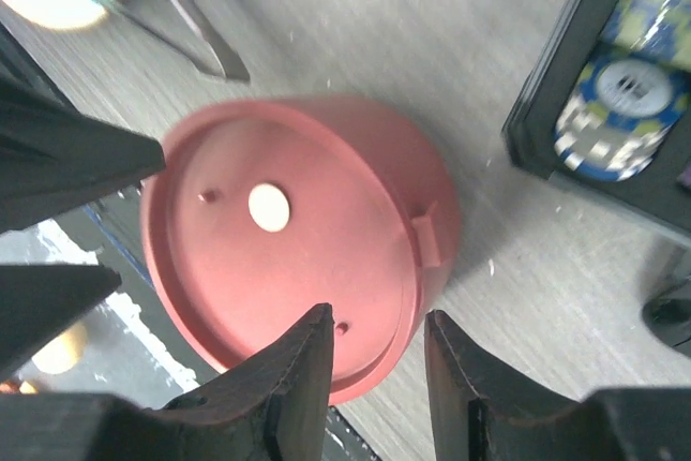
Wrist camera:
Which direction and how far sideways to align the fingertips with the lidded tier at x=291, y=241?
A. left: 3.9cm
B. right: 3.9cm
A
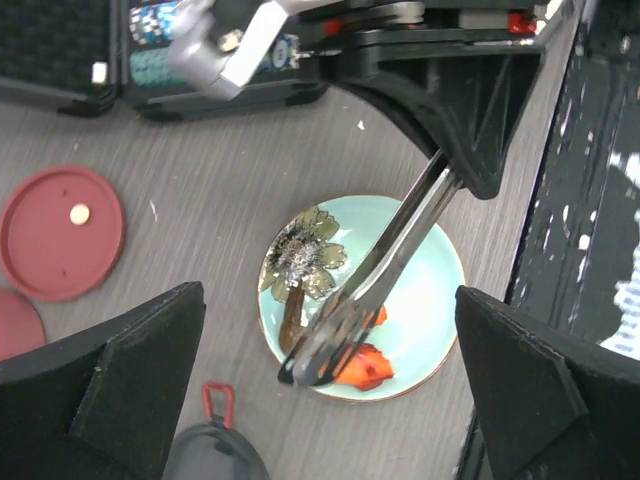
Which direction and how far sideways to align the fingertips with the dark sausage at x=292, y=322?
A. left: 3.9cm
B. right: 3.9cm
A
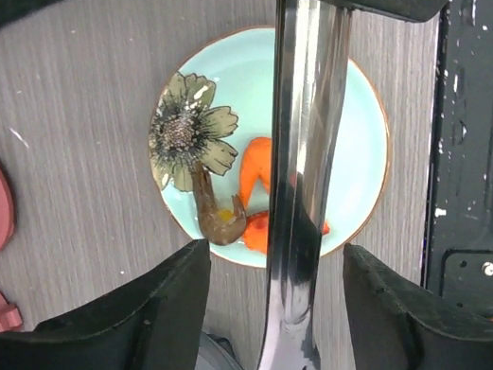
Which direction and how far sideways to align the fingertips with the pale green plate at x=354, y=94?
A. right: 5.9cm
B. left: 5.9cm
A
